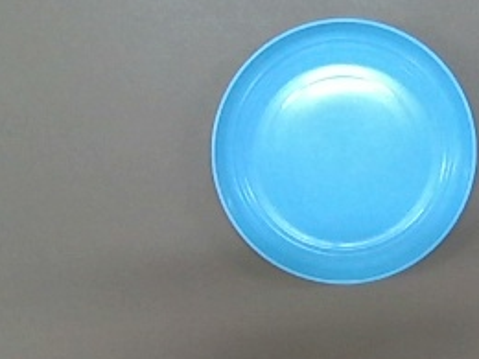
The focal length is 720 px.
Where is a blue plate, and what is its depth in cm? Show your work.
Pixel: (343, 151)
Endpoints: (210, 151), (478, 151)
Size in pixels = 478 − 210 = 268 px
Physical size ≈ 20.0 cm
Depth = focal length × physical size ÷ size in pixels = 720 × 20.0 ÷ 268 = 53.7 cm
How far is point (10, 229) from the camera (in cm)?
57.0
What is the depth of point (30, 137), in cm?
55.3
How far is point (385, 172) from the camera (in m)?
0.55
